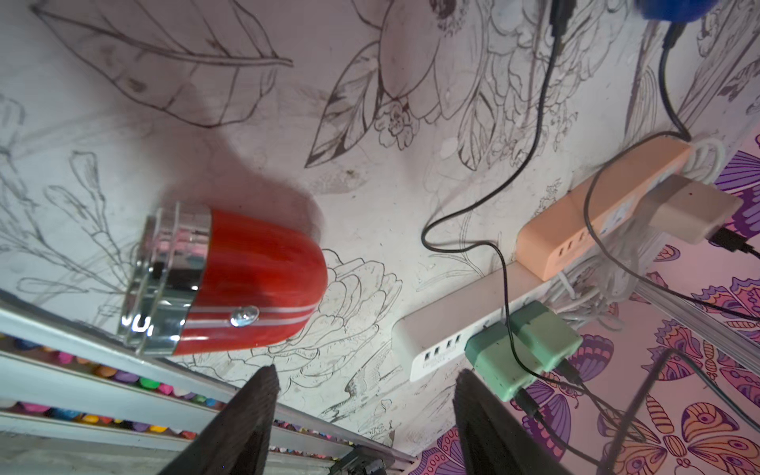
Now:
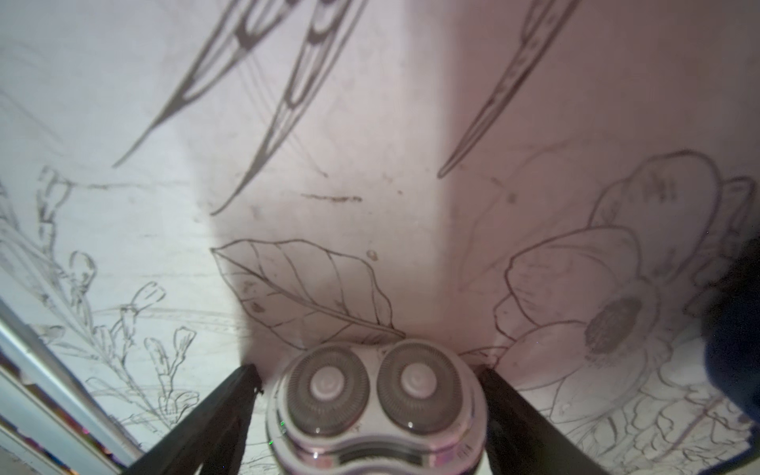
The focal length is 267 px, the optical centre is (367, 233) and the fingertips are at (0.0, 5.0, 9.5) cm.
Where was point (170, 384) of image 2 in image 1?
[111, 243]
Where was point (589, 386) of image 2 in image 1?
[454, 62]
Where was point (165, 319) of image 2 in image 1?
[47, 148]
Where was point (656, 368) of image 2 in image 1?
[489, 17]
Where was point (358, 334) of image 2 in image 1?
[251, 80]
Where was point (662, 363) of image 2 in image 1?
[491, 10]
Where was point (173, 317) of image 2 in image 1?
[55, 141]
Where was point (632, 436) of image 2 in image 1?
[501, 106]
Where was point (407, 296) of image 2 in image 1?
[268, 5]
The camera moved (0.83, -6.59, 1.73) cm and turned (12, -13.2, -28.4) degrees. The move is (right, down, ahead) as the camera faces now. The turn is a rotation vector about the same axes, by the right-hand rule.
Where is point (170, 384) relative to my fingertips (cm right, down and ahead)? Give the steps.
Same point in image 1: (111, 243)
Lens distortion: small
With the camera's turn undone = (111, 243) rotated by (-12, 13.2, 28.4) degrees = (218, 202)
Parallax in y = 202 - 384 = -182 px
Pixels from centre = 202 - 233 = -31 px
Depth = (focal length * move down - pixels from centre * move ahead) / parallax = (267 * (-6.59) - (-31) * 1.73) / (-182) = (-1759.53 - (-53.63)) / (-182) = -1705.9 / (-182) = 9.4 cm
Right of the camera ≈ -7.0 cm
Down from the camera ≈ 5.0 cm
Offset = (right, down, depth) - fingertips = (-7.0, 5.0, 9.4) - (0.0, 5.0, 9.5) = (-7.0, 0.0, -0.1) cm
If I closed now, would that point be between the fingertips? no
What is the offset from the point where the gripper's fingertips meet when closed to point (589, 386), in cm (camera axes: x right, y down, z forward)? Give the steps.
Same point in image 1: (454, 62)
Lens distortion: small, but non-square pixels can throw off triangulation
Depth ≈ 9.6 cm
Right of the camera ≈ 8.0 cm
Down from the camera ≈ 5.2 cm
Offset = (right, down, depth) - fingertips = (8.0, 5.2, 9.6) - (0.0, 5.0, 9.5) = (8.0, 0.2, 0.1) cm
If I closed now, would that point be between the fingertips? no
